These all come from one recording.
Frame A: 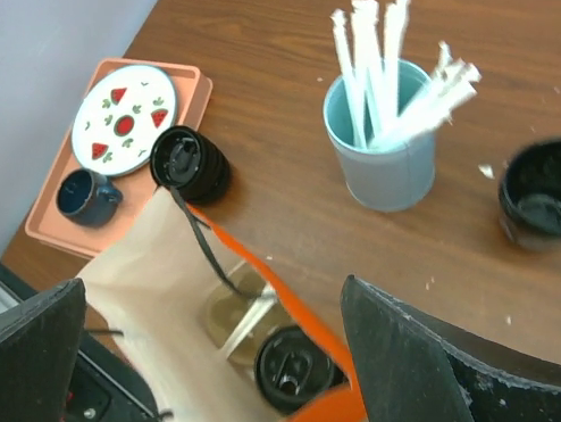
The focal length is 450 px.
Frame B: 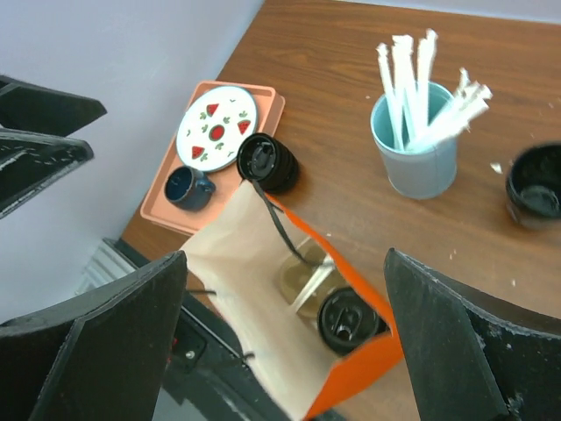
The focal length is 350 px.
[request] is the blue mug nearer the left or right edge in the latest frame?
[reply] left
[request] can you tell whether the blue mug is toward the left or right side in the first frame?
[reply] left
